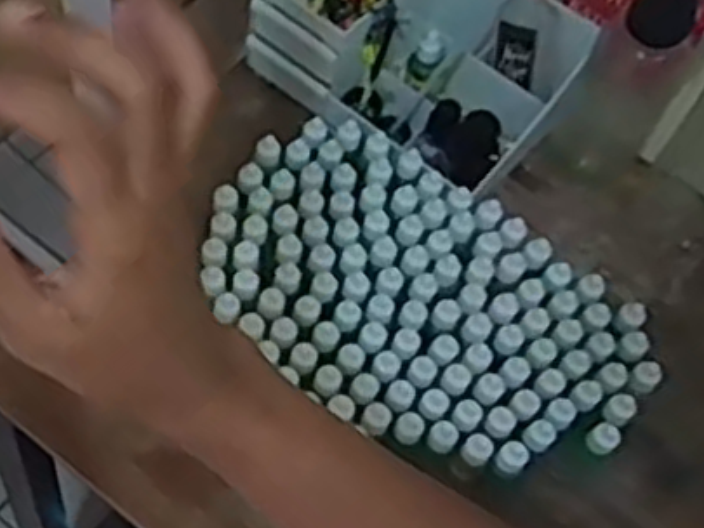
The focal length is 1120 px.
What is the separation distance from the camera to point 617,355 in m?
0.796

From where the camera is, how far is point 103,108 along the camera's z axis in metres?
0.348

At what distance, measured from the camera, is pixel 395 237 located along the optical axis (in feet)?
2.700

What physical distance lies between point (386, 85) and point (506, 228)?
0.529 feet

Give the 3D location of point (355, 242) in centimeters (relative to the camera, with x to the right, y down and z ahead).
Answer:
(0.1, -1.5, 81.2)

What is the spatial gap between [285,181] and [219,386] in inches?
17.18

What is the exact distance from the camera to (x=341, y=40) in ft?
2.796

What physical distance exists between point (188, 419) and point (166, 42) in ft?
0.444

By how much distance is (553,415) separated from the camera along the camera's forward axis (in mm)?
769

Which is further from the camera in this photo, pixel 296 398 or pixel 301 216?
pixel 301 216

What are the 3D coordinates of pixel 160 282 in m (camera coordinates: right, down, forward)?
(-0.066, 0.006, 0.383)

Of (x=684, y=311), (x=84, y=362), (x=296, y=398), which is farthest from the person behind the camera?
(x=684, y=311)

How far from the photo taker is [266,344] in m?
0.758

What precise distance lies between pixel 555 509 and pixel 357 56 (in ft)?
1.176

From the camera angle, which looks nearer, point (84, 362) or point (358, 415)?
point (84, 362)

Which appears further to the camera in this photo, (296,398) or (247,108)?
(247,108)

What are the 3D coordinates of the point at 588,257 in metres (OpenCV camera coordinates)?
(0.177, -0.003, 0.893)

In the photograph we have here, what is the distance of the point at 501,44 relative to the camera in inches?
35.15

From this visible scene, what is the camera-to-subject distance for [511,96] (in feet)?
2.949

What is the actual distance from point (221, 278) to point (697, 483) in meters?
0.357

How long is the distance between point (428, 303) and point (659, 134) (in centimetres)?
25.7

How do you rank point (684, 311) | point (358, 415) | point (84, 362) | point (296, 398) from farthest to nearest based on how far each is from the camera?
point (684, 311), point (358, 415), point (296, 398), point (84, 362)

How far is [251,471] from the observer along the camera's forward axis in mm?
421
